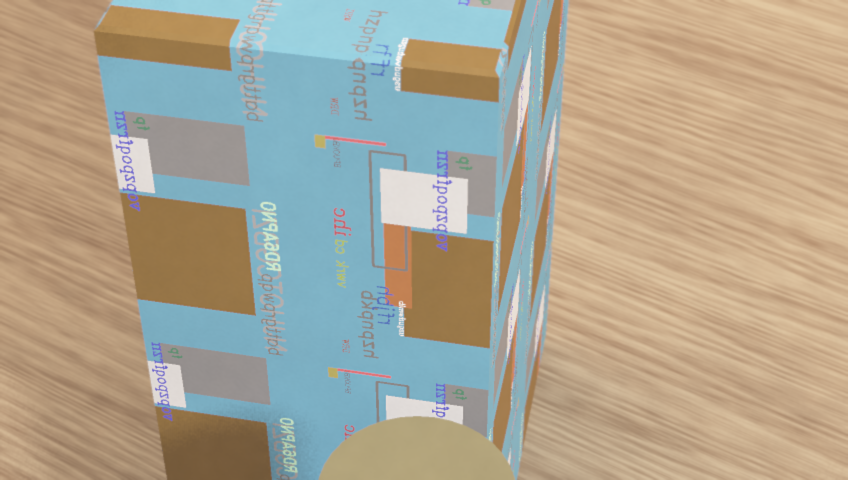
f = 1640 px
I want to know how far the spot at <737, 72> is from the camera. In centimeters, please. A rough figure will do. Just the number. 53
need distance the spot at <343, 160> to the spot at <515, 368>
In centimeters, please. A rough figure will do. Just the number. 10
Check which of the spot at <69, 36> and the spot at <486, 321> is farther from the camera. spot at <69, 36>
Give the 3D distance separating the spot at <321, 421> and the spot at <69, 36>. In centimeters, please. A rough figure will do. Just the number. 27
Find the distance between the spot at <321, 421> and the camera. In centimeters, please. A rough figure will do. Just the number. 32
